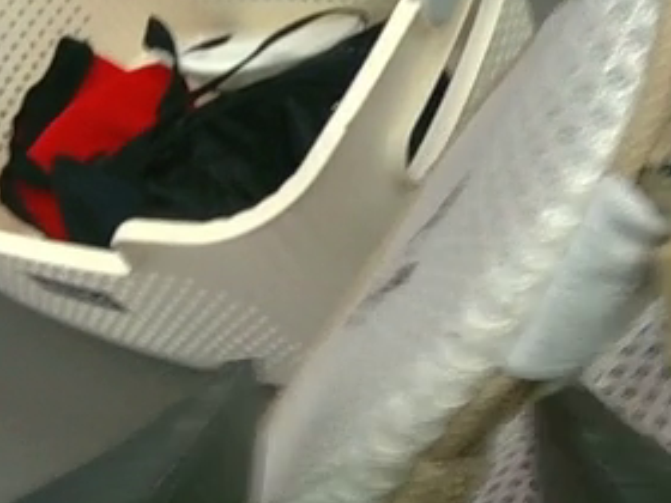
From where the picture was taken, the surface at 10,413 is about 59.9 centimetres away.
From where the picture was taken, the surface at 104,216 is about 54.6 centimetres away.
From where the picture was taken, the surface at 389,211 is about 38.7 centimetres away.
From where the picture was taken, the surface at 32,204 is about 59.6 centimetres away.
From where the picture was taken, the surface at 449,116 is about 40.1 centimetres away.
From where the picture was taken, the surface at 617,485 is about 9.0 centimetres away.
